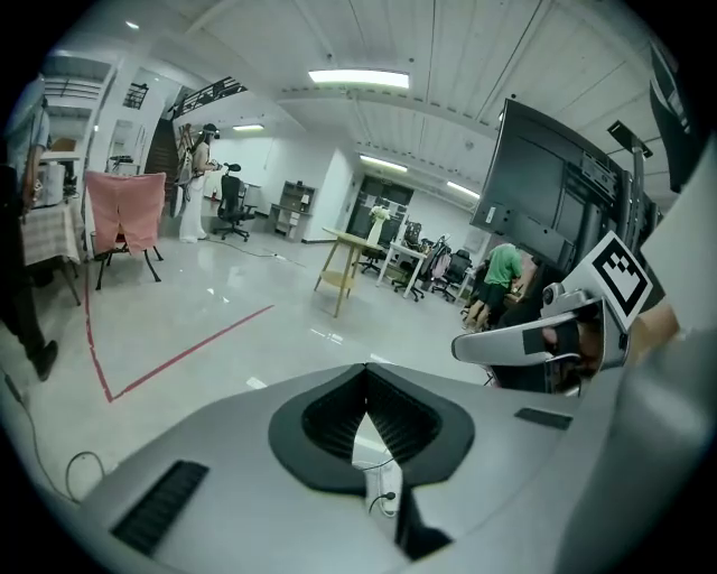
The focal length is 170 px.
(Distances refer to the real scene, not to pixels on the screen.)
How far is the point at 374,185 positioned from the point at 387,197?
512mm

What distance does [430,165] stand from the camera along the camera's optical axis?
3.513 m

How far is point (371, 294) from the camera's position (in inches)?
92.01

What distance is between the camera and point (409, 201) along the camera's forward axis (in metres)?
4.442

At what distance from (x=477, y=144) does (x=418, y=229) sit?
6.348 ft

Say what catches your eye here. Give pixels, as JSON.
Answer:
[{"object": "white adapter", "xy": [388, 481]}, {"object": "wooden stool", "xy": [343, 264]}, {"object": "large dark screen", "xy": [548, 185]}]

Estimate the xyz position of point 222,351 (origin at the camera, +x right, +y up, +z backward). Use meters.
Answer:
(-0.763, -0.390, -0.748)

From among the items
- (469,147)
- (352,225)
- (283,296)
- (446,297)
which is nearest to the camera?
(283,296)

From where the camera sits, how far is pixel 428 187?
13.974ft

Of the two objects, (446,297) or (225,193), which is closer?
(225,193)

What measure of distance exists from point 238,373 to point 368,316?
1268mm

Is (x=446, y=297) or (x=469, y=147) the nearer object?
(x=469, y=147)

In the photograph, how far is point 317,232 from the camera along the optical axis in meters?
4.126

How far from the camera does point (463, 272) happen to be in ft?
12.245

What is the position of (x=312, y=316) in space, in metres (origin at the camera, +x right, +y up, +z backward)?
(-0.409, -0.301, -1.395)

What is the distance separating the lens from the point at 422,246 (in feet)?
8.191

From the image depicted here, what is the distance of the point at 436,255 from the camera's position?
2.577 meters

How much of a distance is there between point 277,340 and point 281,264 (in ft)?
4.836
